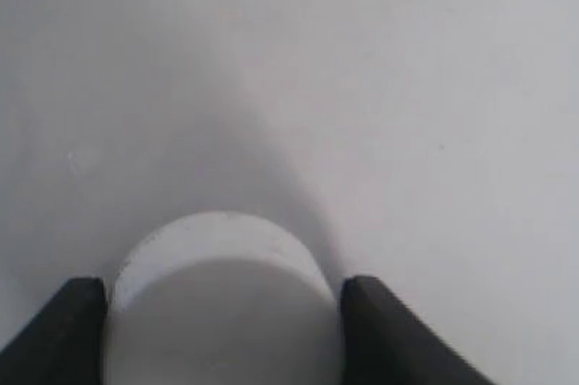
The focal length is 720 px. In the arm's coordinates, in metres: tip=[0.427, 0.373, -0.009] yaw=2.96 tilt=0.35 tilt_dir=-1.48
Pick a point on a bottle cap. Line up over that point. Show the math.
Bottle cap: at (222, 358)
Where the gripper would land: (226, 333)
Error right in the image ≈ -0.001 m
Error up in the image ≈ -0.002 m
Image right, in the arm's axes = (cos(yaw), sin(yaw)) = (cos(2.96), sin(2.96)) = (-0.984, 0.181)
Image up, in the arm's axes = (-sin(yaw), cos(yaw)) = (-0.181, -0.984)
Move = error right × image right + error up × image up = -0.001 × (-0.984, 0.181) + (-0.002) × (-0.181, -0.984) = (0.001, 0.002) m
Goal = tip + move = (0.427, 0.373) + (0.001, 0.002) = (0.428, 0.375) m
Length of the move = √(0.001² + 0.002²) = 0.002 m
Lined up already (within 0.02 m)? 0.002 < 0.02, so yes
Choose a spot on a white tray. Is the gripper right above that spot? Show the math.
White tray: at (409, 29)
Where the gripper would land: (226, 333)
Error right in the image ≈ 0.032 m
Error up in the image ≈ 0.053 m
Image right, in the arm's axes = (cos(yaw), sin(yaw)) = (cos(2.96), sin(2.96)) = (-0.984, 0.181)
Image up, in the arm's axes = (-sin(yaw), cos(yaw)) = (-0.181, -0.984)
Move = error right × image right + error up × image up = 0.032 × (-0.984, 0.181) + 0.053 × (-0.181, -0.984) = (-0.041, -0.046) m
Goal = tip + move = (0.427, 0.373) + (-0.041, -0.046) = (0.386, 0.327) m
Length of the move = √((-0.041)² + (-0.046)²) = 0.062 m
Lined up (within 0.02 m)? 0.062 ≥ 0.02, so no
